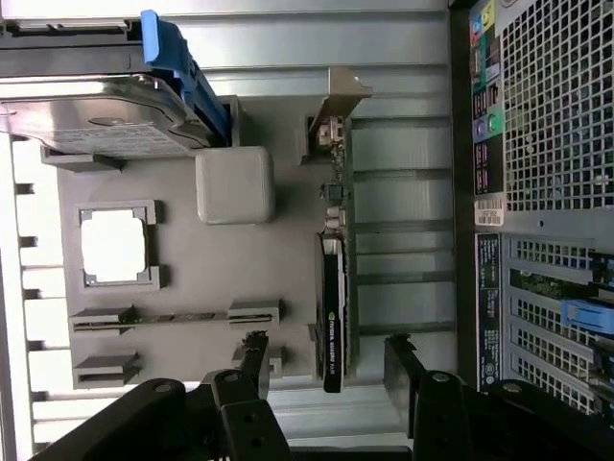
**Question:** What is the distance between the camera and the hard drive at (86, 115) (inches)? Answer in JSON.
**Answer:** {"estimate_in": 6.3}

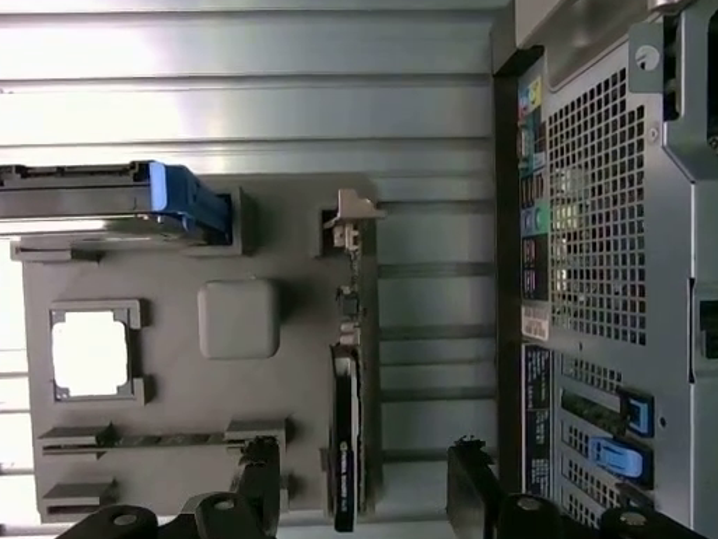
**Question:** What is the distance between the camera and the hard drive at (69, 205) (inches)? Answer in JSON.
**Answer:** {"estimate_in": 7.3}

